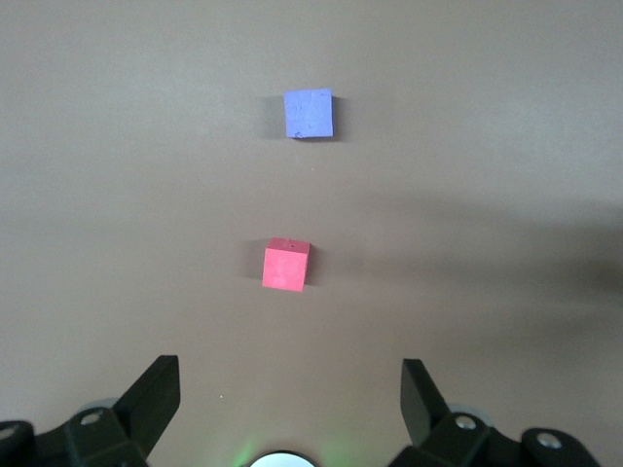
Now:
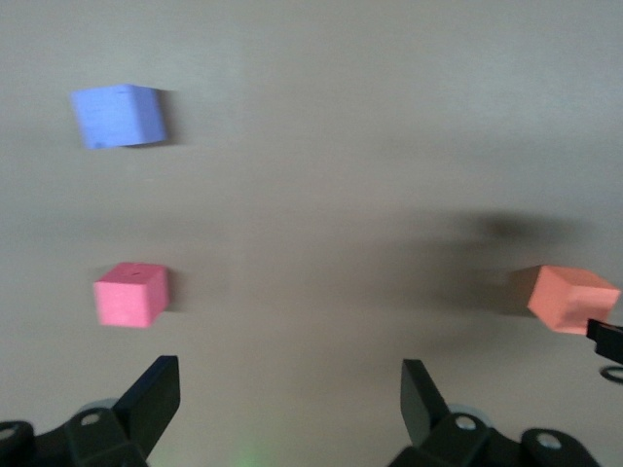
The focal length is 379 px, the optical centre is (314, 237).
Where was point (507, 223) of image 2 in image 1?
[603, 227]
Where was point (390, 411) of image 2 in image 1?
[483, 390]
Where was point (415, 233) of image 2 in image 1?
[525, 231]
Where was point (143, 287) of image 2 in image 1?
[303, 256]
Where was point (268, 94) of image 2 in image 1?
[423, 108]
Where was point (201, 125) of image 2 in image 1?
[365, 127]
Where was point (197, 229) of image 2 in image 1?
[344, 213]
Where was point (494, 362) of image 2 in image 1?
[579, 350]
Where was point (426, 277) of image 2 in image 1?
[530, 269]
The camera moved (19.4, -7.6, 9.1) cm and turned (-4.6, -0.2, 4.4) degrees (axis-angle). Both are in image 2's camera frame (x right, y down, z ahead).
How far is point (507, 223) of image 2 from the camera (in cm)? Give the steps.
In image 1: (603, 227)
Lens distortion: small
With the camera's turn undone = (603, 227) rotated by (4.6, 0.2, -4.4) degrees = (605, 174)
Disparity in x = 605 − 507 = 98 px
Pixels from centre = 605 − 314 = 291 px
Depth = (focal length × move right − pixels from centre × move ahead) ÷ disparity = (379 × 19.4 − 291 × 9.1) ÷ 98 = (7352.6 − 2648.1) ÷ 98 = 4704.5 ÷ 98 = 48.0 cm
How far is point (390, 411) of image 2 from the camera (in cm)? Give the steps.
In image 1: (483, 390)
Lens distortion: small
With the camera's turn undone = (483, 390) rotated by (4.6, 0.2, -4.4) degrees = (490, 343)
Disparity in x = 490 − 390 = 100 px
Pixels from centre = 490 − 314 = 176 px
Depth = (focal length × move right − pixels from centre × move ahead) ÷ disparity = (379 × 19.4 − 176 × 9.1) ÷ 100 = (7352.6 − 1601.6) ÷ 100 = 5751 ÷ 100 = 57.5 cm
